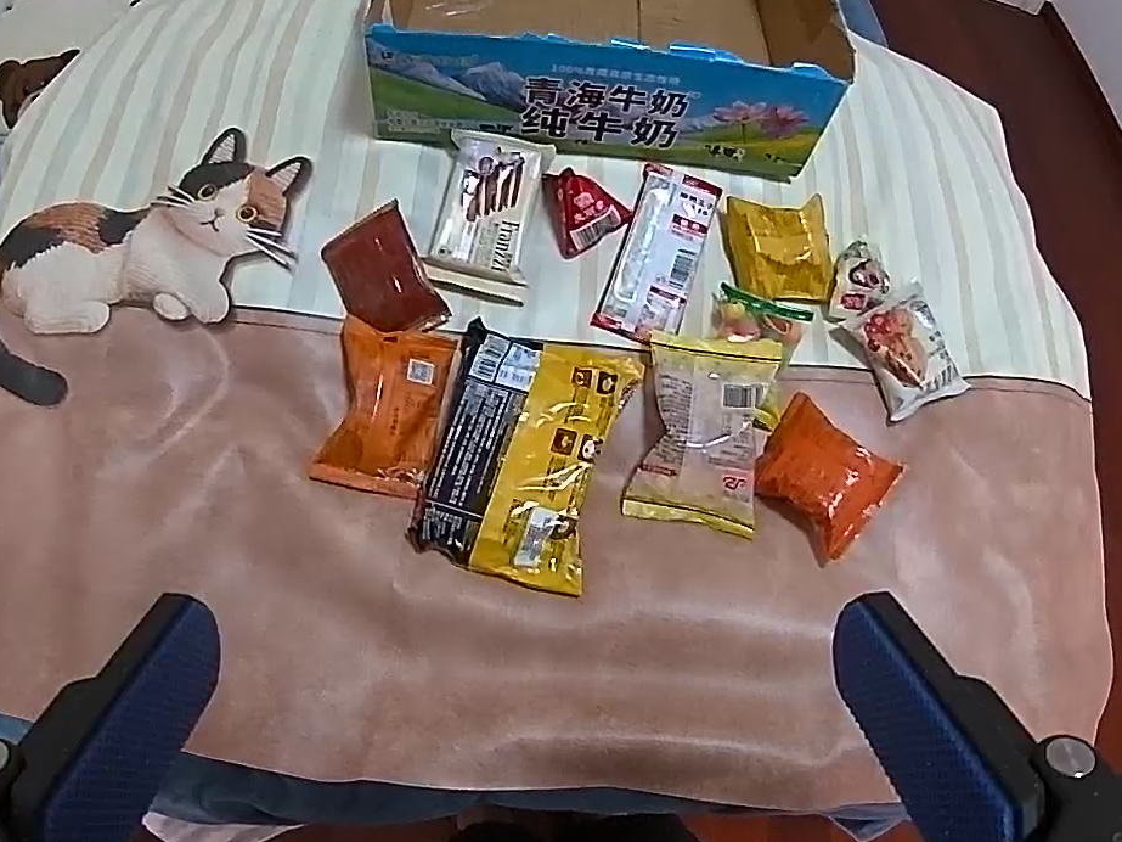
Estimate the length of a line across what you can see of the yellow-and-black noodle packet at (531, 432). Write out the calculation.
Real span ≈ 13.3 cm
Endpoints: (492, 573), (556, 344)
Span in the image = √((556 − 492)² + (573 − 344)²) = 238 px
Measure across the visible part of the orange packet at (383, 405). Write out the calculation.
Real span ≈ 9.1 cm
Endpoints: (364, 489), (401, 332)
Span in the image = √((401 − 364)² + (489 − 332)²) = 161 px
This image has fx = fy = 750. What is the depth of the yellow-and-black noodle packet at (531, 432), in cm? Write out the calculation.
Distance from the camera = focal length × real span ÷ span in the image = 750 × 13.3 ÷ 238 = 41.9 cm
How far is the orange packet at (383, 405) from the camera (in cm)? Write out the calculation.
Distance from the camera = focal length × real span ÷ span in the image = 750 × 9.1 ÷ 161 = 42.4 cm
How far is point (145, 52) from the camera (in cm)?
47.0
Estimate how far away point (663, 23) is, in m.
0.54
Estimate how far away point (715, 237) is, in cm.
44.9
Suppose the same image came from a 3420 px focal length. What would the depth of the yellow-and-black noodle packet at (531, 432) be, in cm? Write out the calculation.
Distance from the camera = focal length × real span ÷ span in the image = 3420 × 13.3 ÷ 238 = 191.1 cm
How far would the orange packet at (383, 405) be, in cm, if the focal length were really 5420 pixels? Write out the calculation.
Distance from the camera = focal length × real span ÷ span in the image = 5420 × 9.1 ÷ 161 = 306.3 cm
